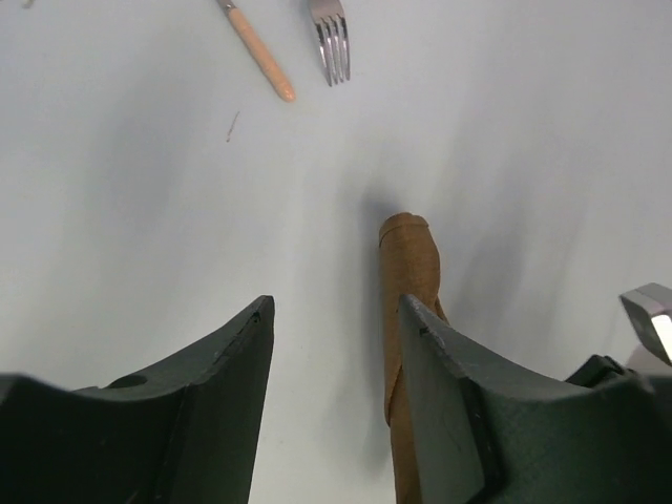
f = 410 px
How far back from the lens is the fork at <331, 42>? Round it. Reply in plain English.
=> The depth of the fork at <331, 42> is 13 inches.
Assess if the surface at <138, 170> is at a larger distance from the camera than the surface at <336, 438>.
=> No
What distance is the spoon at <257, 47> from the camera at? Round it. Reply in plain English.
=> The distance from the camera to the spoon at <257, 47> is 12 inches.
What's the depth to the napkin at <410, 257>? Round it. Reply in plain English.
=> In this image, the depth of the napkin at <410, 257> is roughly 12 inches.
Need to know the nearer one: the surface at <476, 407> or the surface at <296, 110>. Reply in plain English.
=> From the camera's viewpoint, the closer of the surface at <476, 407> and the surface at <296, 110> is the surface at <476, 407>.
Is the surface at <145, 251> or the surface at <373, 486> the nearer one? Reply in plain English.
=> Of the surface at <145, 251> and the surface at <373, 486>, the camera is closer to the surface at <145, 251>.
